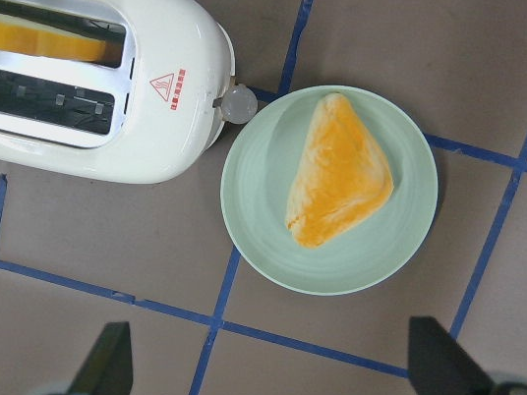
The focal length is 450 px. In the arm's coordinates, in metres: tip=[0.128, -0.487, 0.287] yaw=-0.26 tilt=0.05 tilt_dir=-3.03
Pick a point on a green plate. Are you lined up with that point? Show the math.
Green plate: at (354, 261)
Spot straight below the gripper: (260, 191)
Gap right in the picture ≈ 0.092 m
Gap up in the picture ≈ -0.073 m
Picture right, in the arm's axes = (cos(yaw), sin(yaw)) = (cos(-0.26), sin(-0.26)) = (0.966, -0.257)
Picture up, in the arm's axes = (-sin(yaw), cos(yaw)) = (0.257, 0.966)
Move = gap right × picture right + gap up × picture up = 0.092 × (0.966, -0.257) + (-0.073) × (0.257, 0.966) = (0.070, -0.094) m
Target = tip + move = (0.128, -0.487) + (0.070, -0.094) = (0.198, -0.581) m
Length of the move = √(0.070² + (-0.094)²) = 0.117 m
Lined up (within 0.02 m)? 0.117 ≥ 0.02, so no
